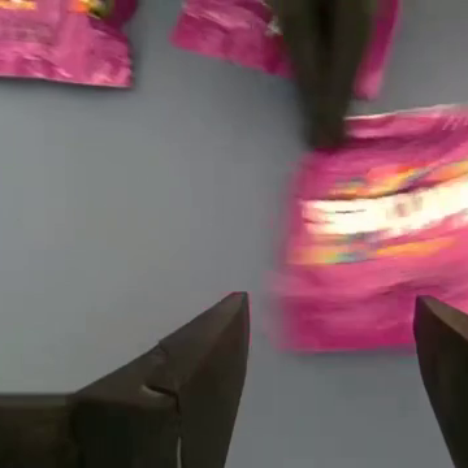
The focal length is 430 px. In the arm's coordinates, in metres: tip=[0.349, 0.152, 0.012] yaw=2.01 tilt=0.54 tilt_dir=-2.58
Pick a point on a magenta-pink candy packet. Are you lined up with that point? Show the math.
Magenta-pink candy packet: pixel (414, 222)
Where the gripper would land: (336, 307)
Offset right in the image ~ 0.024 m
Offset up in the image ~ 0.025 m
Image right, in the arm's axes = (cos(yaw), sin(yaw)) = (cos(2.01), sin(2.01)) = (-0.425, 0.905)
Image up, in the arm's axes = (-sin(yaw), cos(yaw)) = (-0.905, -0.425)
Move = offset right * image right + offset up * image up = 0.024 * (-0.425, 0.905) + 0.025 * (-0.905, -0.425) = (-0.033, 0.011) m
Goal = tip + move = (0.349, 0.152) + (-0.033, 0.011) = (0.316, 0.163) m
Distance to move = sqrt((-0.033)**2 + 0.011**2) = 0.035 m
Lined up (within 0.02 m)? 0.035 >= 0.02, so no
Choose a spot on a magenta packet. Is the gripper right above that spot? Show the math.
Magenta packet: pixel (225, 27)
Where the gripper would land: (336, 307)
Offset right in the image ~ -0.036 m
Offset up in the image ~ 0.092 m
Image right, in the arm's axes = (cos(yaw), sin(yaw)) = (cos(2.01), sin(2.01)) = (-0.425, 0.905)
Image up, in the arm's axes = (-sin(yaw), cos(yaw)) = (-0.905, -0.425)
Move = offset right * image right + offset up * image up = -0.036 * (-0.425, 0.905) + 0.092 * (-0.905, -0.425) = (-0.068, -0.072) m
Goal = tip + move = (0.349, 0.152) + (-0.068, -0.072) = (0.281, 0.080) m
Distance to move = sqrt((-0.068)**2 + (-0.072)**2) = 0.099 m
Lined up (within 0.02 m)? 0.099 >= 0.02, so no
